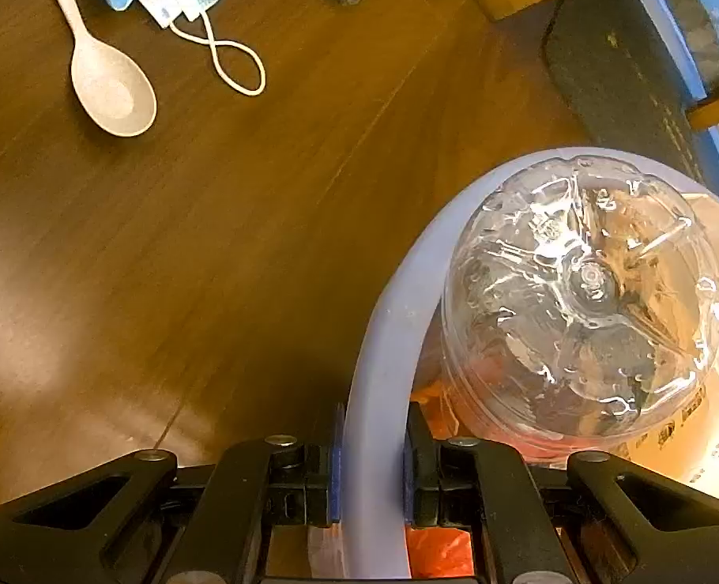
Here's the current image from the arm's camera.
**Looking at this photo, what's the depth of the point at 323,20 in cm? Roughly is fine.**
Around 37 centimetres.

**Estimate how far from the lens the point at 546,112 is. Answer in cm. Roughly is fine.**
Around 53 centimetres.

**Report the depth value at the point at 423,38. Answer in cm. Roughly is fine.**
Around 43 centimetres.

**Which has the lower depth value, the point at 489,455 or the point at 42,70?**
The point at 489,455.

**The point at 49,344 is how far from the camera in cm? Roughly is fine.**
Around 24 centimetres.

